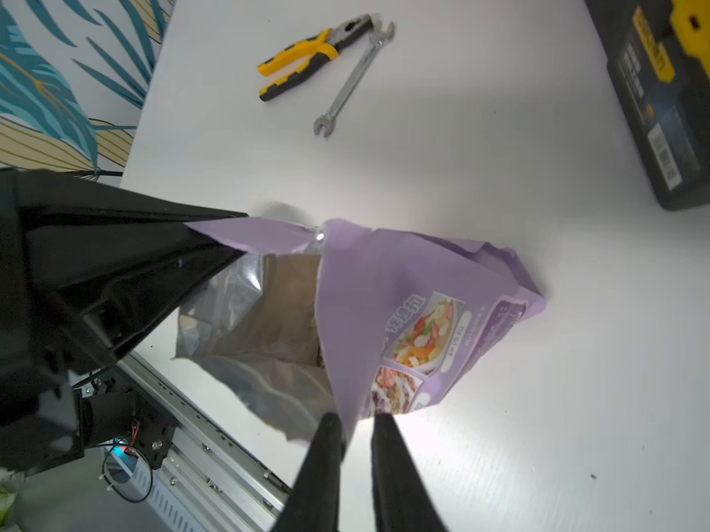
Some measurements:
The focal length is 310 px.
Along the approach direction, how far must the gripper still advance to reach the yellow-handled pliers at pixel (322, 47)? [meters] Still 0.397 meters.
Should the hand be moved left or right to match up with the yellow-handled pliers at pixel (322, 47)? My answer: left.
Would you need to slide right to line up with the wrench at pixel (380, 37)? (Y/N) Y.
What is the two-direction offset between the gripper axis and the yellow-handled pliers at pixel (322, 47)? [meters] Go 0.047 meters left and 0.132 meters up.
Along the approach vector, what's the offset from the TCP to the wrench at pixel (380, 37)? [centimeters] Close to 37.8 centimeters.
